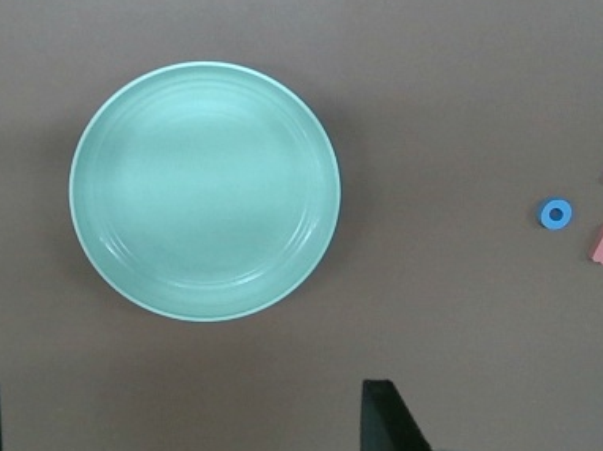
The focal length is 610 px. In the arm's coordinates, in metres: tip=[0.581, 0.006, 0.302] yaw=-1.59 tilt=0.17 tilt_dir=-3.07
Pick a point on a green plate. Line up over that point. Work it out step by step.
Green plate: at (204, 180)
Spot straight below the gripper: (200, 143)
Gap right in the image ≈ 0.002 m
Gap up in the image ≈ -0.028 m
Image right, in the arm's axes = (cos(yaw), sin(yaw)) = (cos(-1.59), sin(-1.59)) = (-0.019, -1.000)
Image up, in the arm's axes = (-sin(yaw), cos(yaw)) = (1.000, -0.019)
Move = gap right × image right + gap up × image up = 0.002 × (-0.019, -1.000) + (-0.028) × (1.000, -0.019) = (-0.028, -0.001) m
Target = tip + move = (0.581, 0.006) + (-0.028, -0.001) = (0.553, 0.005) m
Distance to move = √((-0.028)² + (-0.001)²) = 0.028 m
Lined up before moving (within 0.02 m)? 0.028 ≥ 0.02, so no
